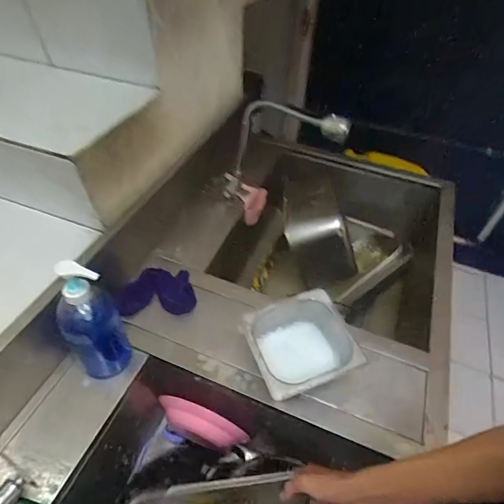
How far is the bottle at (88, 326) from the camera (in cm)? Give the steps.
Edges: (58, 262), (117, 375)
Real span ≈ 20.7 cm
Span in pixels = sqrt((117 - 58)^2 + (375 - 262)^2) = 127 px
Focal length ≈ 370 px
Distance = focal length * real span / span in pixels = 370 * 20.7 / 127 = 60.3 cm
